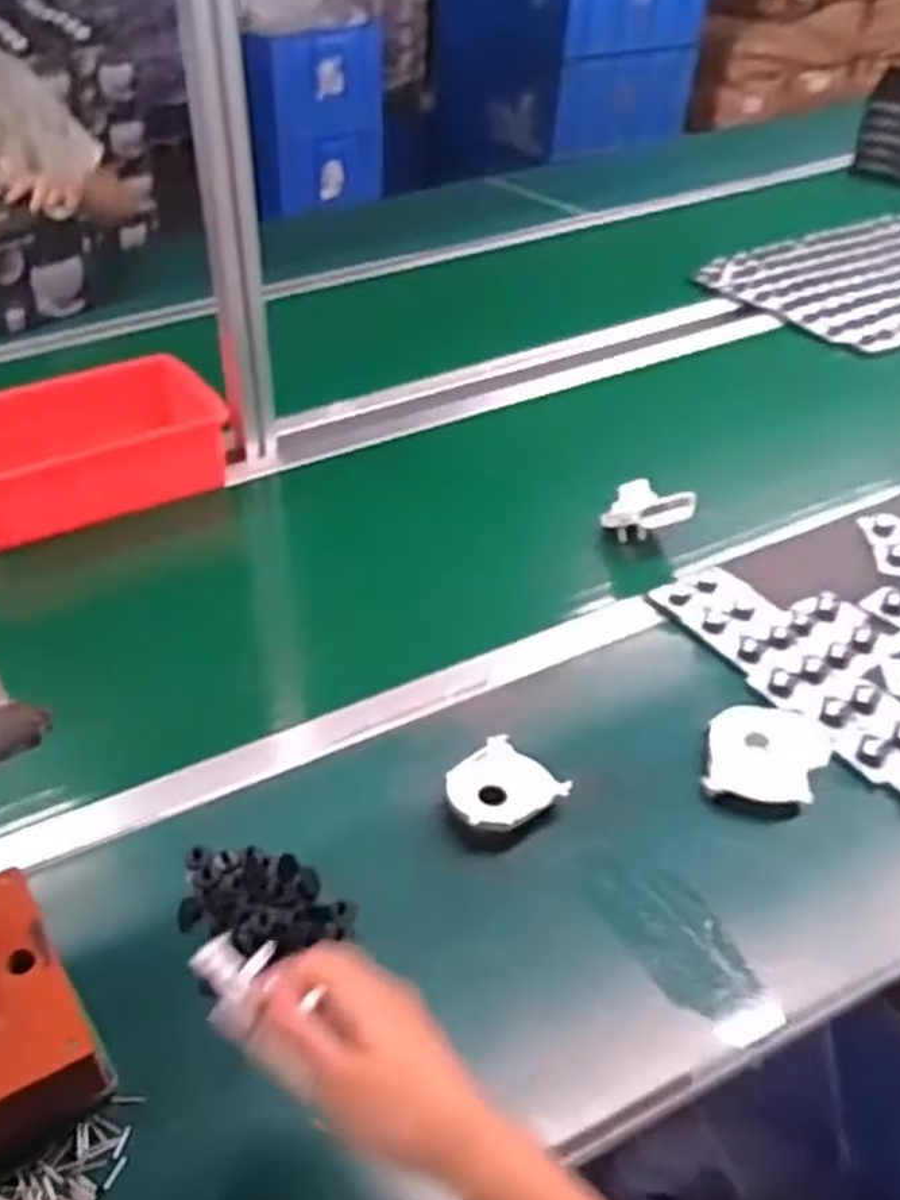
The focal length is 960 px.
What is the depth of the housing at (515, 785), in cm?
71.8
